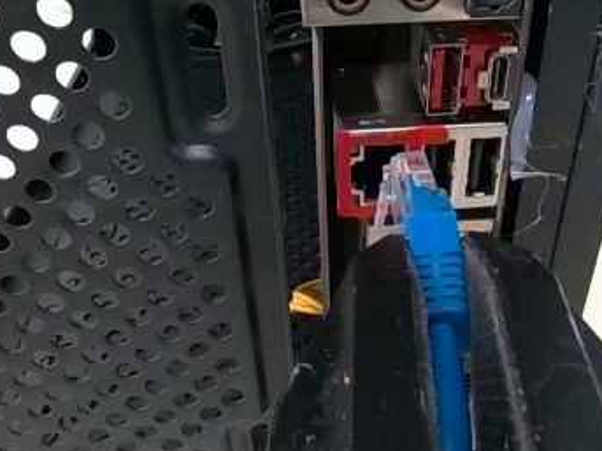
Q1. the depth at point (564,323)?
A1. approximately 6.9 centimetres

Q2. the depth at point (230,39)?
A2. approximately 10.7 centimetres

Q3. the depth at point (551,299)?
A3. approximately 7.2 centimetres

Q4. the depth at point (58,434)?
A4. approximately 16.3 centimetres

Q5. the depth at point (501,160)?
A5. approximately 12.3 centimetres

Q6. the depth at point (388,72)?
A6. approximately 12.9 centimetres

